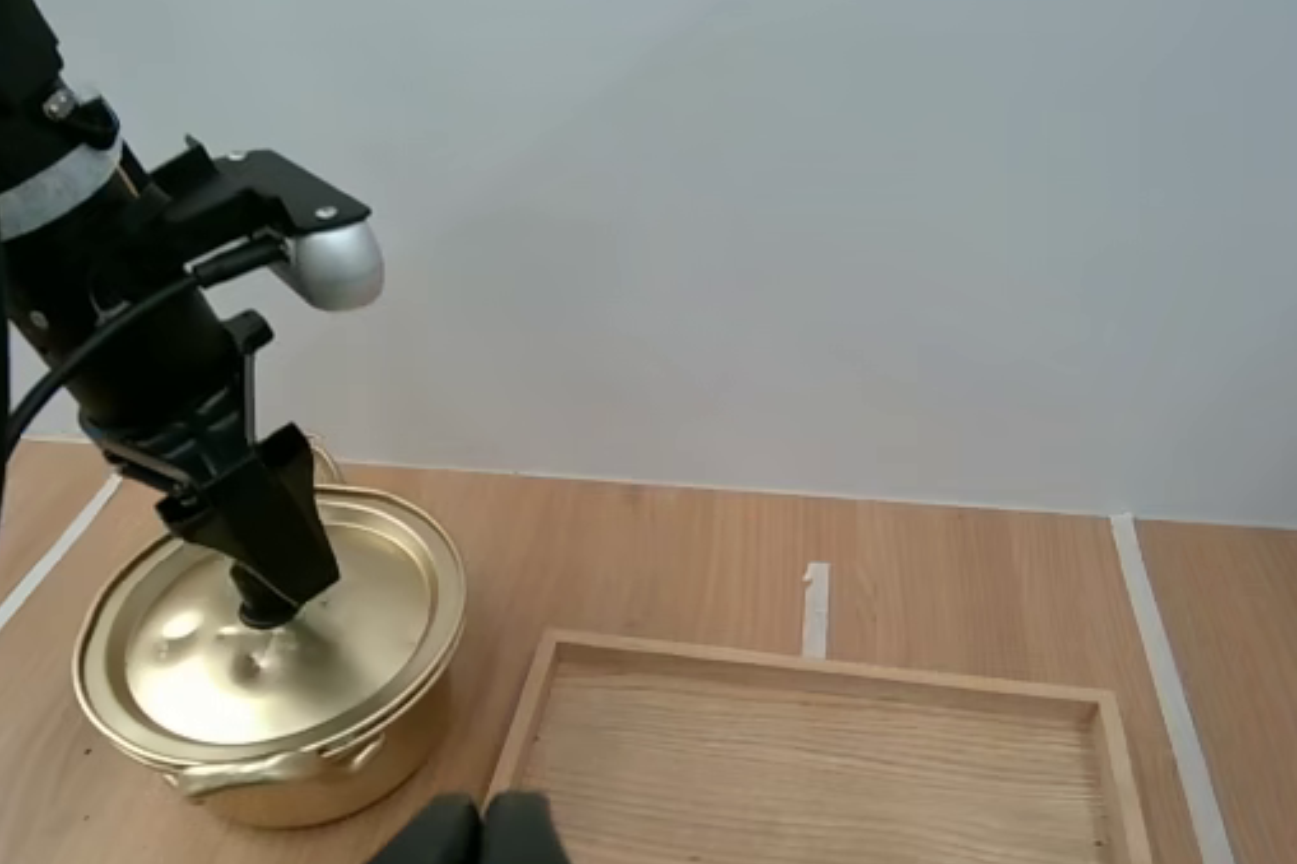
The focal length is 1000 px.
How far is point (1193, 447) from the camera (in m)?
0.514
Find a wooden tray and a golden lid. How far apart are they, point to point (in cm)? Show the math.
Wooden tray: pixel (900, 855), depth ≈ 40.1 cm
Golden lid: pixel (187, 686), depth ≈ 41.0 cm
Gap across the image ≈ 30.1 cm
Depth gap = 41.0 − 40.1 = 0.9 cm
Total distance = √(gap across the image² + depth gap²) = √(30.1² + 0.9²) = 30.1 cm
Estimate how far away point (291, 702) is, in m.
0.399
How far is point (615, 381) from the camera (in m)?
0.559
